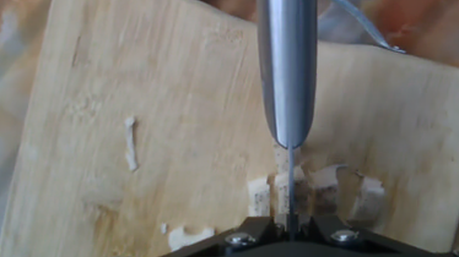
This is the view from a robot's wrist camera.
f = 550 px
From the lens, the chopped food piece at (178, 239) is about two hundred ninety-four millimetres away.
